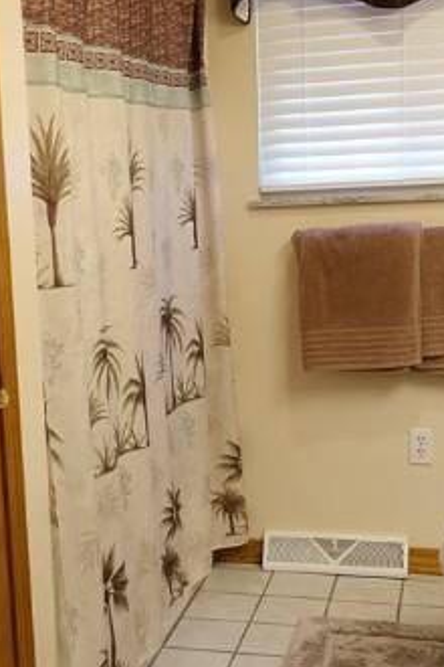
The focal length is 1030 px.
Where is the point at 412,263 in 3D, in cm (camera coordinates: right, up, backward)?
(56, 20, -310)

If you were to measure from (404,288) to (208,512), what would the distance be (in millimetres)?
908

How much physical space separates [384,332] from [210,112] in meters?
0.84

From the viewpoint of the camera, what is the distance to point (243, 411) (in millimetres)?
3407

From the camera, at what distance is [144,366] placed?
262cm

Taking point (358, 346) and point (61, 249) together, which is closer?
point (61, 249)

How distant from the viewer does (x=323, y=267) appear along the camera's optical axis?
3158mm

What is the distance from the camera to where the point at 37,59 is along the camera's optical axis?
198 centimetres

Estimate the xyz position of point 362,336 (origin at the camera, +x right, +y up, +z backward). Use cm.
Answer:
(42, -1, -315)

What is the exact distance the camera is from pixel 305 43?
127 inches

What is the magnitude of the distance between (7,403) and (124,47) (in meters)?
1.16

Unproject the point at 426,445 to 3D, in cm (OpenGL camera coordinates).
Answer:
(64, -35, -328)

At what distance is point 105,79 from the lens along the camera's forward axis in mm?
2387

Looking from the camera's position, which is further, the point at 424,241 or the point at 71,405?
the point at 424,241

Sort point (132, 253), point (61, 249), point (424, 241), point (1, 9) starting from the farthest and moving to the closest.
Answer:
point (424, 241), point (132, 253), point (61, 249), point (1, 9)

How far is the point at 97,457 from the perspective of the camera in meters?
2.32

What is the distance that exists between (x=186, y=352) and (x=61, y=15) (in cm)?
116

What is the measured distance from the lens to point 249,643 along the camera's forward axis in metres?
2.83

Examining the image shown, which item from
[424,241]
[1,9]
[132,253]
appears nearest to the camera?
[1,9]

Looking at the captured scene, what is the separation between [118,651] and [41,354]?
87 cm

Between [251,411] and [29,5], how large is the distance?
1763 millimetres

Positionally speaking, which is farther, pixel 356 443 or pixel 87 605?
pixel 356 443

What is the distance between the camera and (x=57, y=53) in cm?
206
